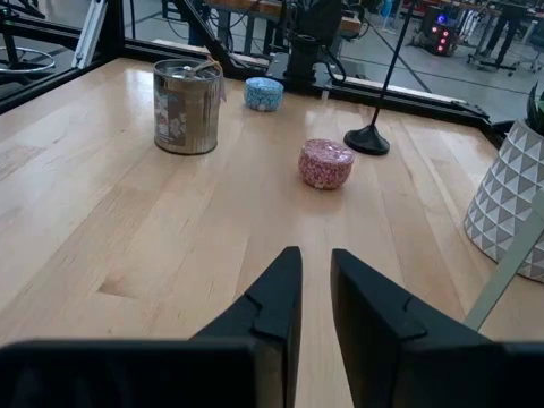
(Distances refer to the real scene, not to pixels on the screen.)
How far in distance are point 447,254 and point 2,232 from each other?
0.394 metres

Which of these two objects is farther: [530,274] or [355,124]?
[355,124]

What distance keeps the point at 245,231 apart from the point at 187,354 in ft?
1.015

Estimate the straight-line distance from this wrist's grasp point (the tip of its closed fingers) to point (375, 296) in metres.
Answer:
0.035

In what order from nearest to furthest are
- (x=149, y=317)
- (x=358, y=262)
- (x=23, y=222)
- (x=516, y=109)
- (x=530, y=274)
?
(x=358, y=262), (x=149, y=317), (x=23, y=222), (x=530, y=274), (x=516, y=109)

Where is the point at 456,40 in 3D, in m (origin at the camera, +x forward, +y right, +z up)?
(4.486, 2.304, 2.046)

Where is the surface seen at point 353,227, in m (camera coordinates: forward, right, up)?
(0.375, 0.083, -0.024)

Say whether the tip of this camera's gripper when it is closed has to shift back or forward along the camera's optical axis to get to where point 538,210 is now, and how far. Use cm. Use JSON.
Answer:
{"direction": "forward", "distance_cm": 8.9}

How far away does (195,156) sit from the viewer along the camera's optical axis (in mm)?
442

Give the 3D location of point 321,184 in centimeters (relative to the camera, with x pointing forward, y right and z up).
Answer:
(41.6, 5.6, 2.2)

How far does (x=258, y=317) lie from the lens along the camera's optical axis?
0.216ft

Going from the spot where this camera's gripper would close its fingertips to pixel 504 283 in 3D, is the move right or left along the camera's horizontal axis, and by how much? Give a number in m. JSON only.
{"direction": "right", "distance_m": 0.129}

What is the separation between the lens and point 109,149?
426mm

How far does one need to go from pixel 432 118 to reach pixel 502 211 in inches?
16.53

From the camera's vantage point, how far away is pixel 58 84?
0.561m

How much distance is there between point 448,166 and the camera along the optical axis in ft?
1.756

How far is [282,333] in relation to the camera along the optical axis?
0.060 metres

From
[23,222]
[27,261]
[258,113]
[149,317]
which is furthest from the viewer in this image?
[258,113]

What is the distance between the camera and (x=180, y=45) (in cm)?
76.3

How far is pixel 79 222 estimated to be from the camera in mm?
320

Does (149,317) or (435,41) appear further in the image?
(435,41)

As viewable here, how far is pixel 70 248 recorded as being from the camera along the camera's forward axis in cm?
29.4

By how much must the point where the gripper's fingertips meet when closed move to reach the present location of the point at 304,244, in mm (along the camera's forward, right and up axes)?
(233, 16, -20)

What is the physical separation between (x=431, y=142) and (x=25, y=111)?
59.4 cm

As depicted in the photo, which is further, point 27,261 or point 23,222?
point 23,222

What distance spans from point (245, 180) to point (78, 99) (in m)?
0.296

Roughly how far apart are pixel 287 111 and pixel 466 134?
0.342 meters
